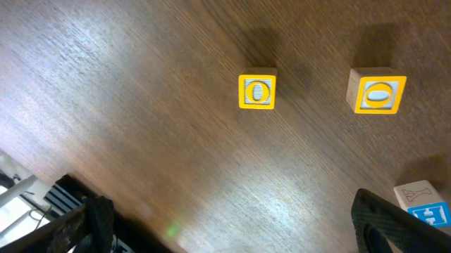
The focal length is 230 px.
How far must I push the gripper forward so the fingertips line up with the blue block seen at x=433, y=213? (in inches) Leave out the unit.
3.2
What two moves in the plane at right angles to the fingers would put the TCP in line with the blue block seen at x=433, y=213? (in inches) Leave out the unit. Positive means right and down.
[7.5, 3.6]
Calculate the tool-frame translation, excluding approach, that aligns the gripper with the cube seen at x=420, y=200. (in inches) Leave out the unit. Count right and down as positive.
[7.2, 3.3]
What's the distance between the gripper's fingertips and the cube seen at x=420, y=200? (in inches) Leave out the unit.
8.6
